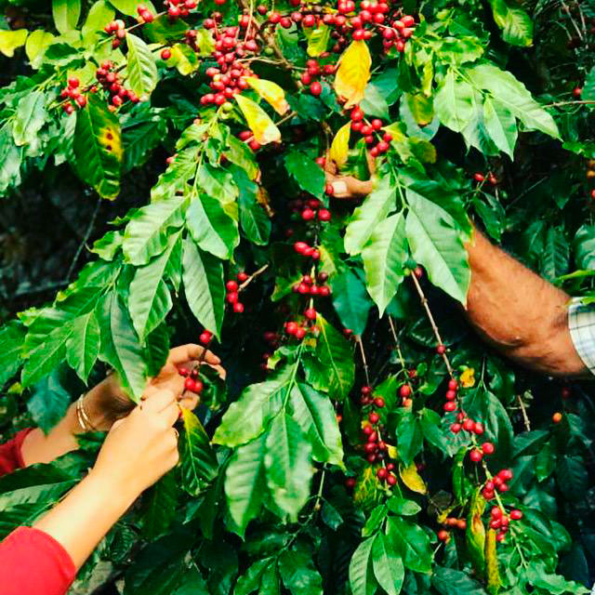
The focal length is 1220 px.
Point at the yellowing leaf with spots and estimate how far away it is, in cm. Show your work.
Pixel: (98, 147)
Edge pixels: (92, 95), (104, 197)
Apparent size = sqrt((104 - 92)^2 + (197 - 95)^2) = 103 px
Physical size ≈ 13.8 cm
Distance from the camera = focal length * physical size / apparent size = 1220 * 13.8 / 103 = 163.5 cm
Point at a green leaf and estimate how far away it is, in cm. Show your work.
Pixel: (438, 245)
Edge pixels: (409, 188), (465, 303)
Apparent size = sqrt((465 - 409)^2 + (303 - 188)^2) = 128 px
Physical size ≈ 15.8 cm
Distance from the camera = focal length * physical size / apparent size = 1220 * 15.8 / 128 = 150.6 cm
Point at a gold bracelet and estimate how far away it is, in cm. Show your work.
Pixel: (84, 416)
Edge pixels: (79, 397), (88, 430)
Apparent size = sqrt((88 - 79)^2 + (430 - 397)^2) = 34 px
Physical size ≈ 5.3 cm
Distance from the camera = focal length * physical size / apparent size = 1220 * 5.3 / 34 = 190.2 cm
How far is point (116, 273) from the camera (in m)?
1.571
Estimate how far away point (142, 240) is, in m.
1.475
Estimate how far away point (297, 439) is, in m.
1.522
